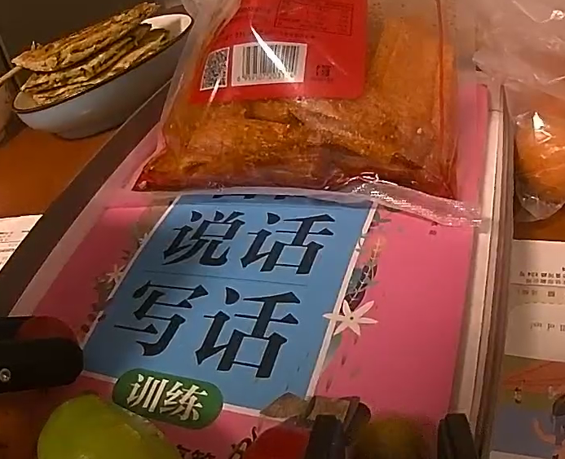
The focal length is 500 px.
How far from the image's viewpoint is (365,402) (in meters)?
0.158

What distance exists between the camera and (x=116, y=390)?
0.622 ft

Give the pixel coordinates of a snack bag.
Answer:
(311,90)

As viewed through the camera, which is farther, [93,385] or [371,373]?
[93,385]

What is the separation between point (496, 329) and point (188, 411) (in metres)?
0.114

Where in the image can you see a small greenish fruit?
(393, 452)

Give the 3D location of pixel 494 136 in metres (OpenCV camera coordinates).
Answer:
(0.097, -0.046, 0.217)

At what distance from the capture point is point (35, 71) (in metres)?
0.436

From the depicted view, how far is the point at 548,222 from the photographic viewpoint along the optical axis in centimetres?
20.8

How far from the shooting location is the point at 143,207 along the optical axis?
0.283 metres

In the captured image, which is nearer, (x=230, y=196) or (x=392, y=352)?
(x=392, y=352)

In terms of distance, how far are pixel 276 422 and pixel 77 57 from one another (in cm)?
36.1

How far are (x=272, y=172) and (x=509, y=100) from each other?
0.390 ft

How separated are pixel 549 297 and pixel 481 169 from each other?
70 millimetres

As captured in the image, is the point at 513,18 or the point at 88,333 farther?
the point at 88,333

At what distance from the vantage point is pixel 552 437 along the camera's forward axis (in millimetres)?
137

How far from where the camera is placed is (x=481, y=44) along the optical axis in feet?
0.748

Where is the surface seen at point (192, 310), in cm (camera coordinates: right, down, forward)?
(-3.9, 3.3, 21.0)

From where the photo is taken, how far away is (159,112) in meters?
0.335
